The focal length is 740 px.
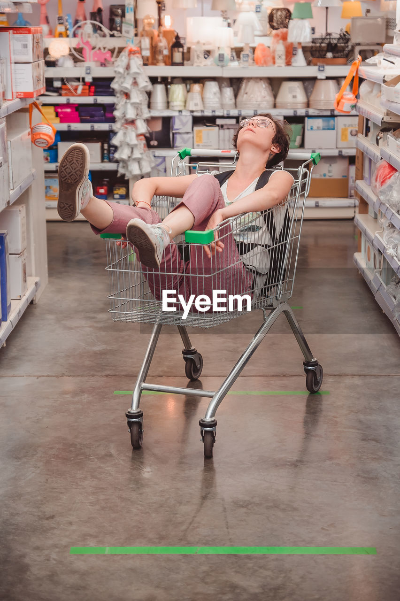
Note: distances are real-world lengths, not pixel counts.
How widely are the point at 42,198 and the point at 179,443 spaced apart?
9.28 ft

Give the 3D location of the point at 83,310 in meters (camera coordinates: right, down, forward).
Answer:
(-0.77, 0.06, 4.87)

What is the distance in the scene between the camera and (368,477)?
2.79m

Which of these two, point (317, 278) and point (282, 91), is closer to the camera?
point (317, 278)

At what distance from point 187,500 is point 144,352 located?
5.16 ft

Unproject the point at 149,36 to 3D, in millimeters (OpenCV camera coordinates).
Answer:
(-490, -2538, 7113)

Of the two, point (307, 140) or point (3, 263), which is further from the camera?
point (307, 140)

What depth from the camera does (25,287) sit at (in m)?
4.62

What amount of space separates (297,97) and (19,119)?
11.0ft

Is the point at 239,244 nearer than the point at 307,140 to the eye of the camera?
Yes

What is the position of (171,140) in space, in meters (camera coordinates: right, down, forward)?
(-0.29, -1.61, 7.42)

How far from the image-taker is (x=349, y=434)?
3160 mm

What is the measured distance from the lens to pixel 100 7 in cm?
742

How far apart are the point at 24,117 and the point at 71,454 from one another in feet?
8.34

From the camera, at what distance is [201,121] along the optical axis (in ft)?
25.1

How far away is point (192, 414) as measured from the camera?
337cm

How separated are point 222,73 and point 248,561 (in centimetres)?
560

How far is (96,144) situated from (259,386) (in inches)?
173

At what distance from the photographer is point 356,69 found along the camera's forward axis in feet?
16.4

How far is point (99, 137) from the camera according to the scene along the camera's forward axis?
7773 mm

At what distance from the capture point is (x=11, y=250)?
175 inches

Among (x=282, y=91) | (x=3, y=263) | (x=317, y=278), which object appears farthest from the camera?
(x=282, y=91)

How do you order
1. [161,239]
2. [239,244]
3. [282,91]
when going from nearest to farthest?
[161,239]
[239,244]
[282,91]
